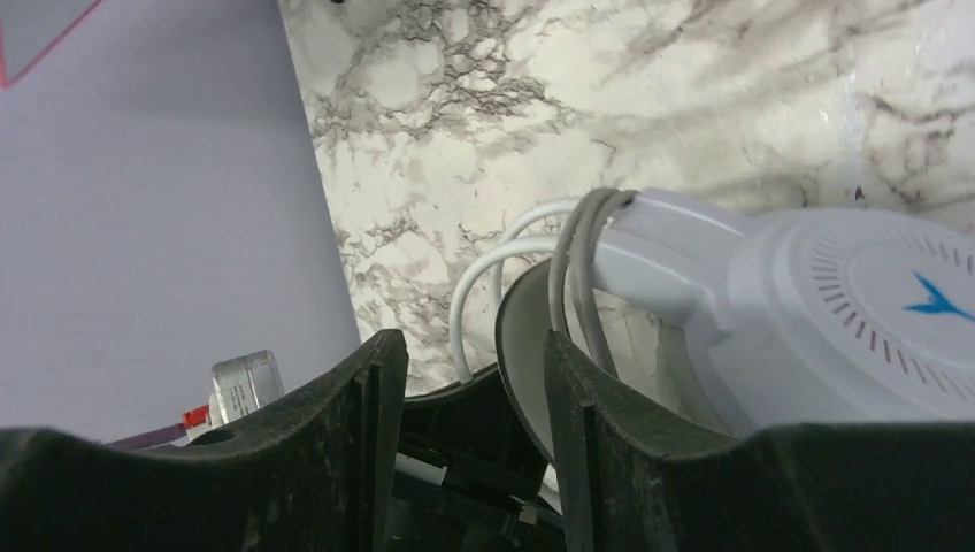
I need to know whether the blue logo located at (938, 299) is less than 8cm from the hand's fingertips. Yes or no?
no
